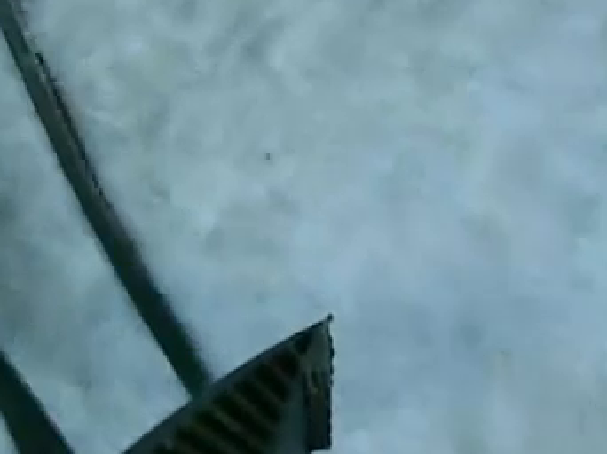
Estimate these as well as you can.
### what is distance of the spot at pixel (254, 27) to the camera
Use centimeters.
13.2 cm

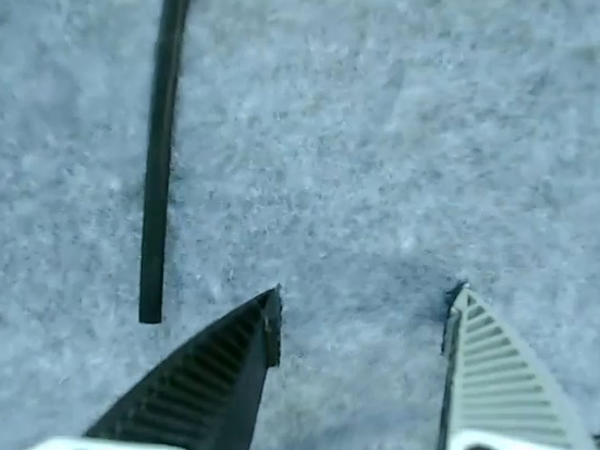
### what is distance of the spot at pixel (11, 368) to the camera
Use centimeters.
14.8 cm

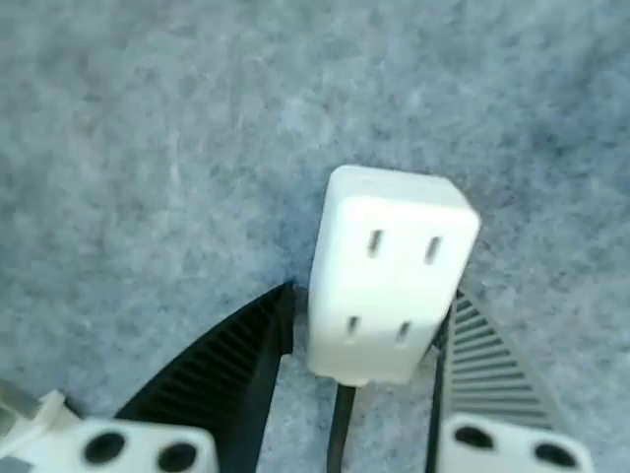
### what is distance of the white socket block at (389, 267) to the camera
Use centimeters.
10.0 cm

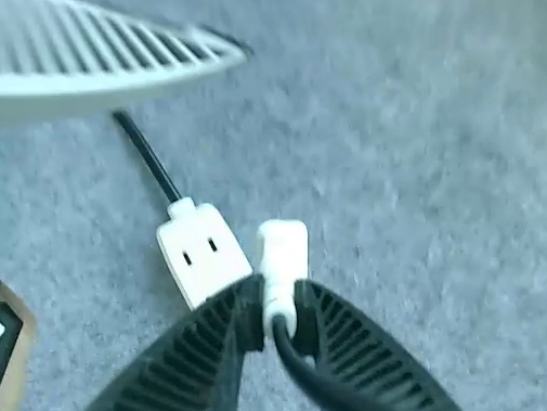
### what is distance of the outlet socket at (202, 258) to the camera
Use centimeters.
21.4 cm

